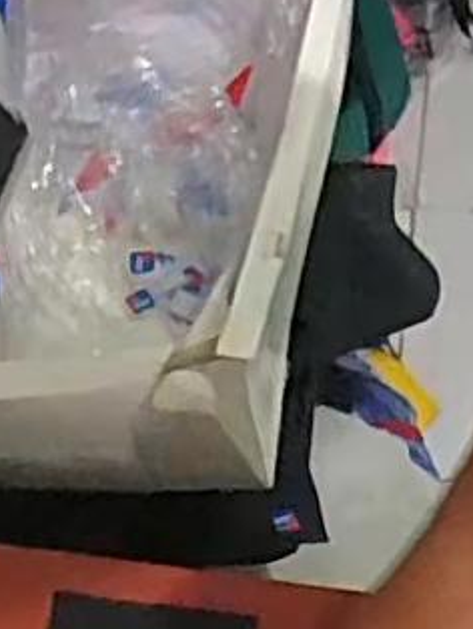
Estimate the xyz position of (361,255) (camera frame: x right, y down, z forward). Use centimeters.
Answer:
(9.1, -4.2, 87.7)

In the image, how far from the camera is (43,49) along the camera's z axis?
88.6 cm

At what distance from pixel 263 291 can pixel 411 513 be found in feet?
1.03

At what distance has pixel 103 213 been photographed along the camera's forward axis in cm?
78.7

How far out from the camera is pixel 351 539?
0.85 m

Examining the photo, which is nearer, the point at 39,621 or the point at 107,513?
the point at 39,621

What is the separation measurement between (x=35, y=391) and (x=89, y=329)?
0.11 meters

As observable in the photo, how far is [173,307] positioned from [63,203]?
0.11 m

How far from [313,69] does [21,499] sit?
31.1 centimetres

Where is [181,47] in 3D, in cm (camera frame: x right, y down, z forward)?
(-4.0, -18.8, 87.7)

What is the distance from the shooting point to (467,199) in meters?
1.59

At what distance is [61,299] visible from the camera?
2.319 feet

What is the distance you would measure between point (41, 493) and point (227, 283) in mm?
183

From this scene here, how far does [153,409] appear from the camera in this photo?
0.59m

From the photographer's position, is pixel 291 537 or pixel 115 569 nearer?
pixel 115 569

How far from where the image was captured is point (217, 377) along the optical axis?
58.6cm

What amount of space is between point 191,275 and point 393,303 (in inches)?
7.02

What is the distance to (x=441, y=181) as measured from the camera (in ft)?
5.22

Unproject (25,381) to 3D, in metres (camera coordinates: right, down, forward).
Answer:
(-0.108, 0.034, 0.600)

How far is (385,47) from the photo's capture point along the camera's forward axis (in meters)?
1.59
